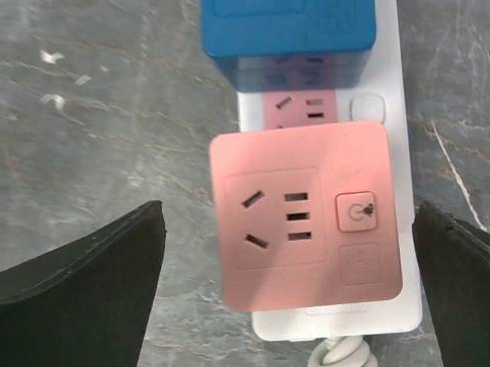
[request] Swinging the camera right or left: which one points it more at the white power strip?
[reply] right
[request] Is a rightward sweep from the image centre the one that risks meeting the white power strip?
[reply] yes
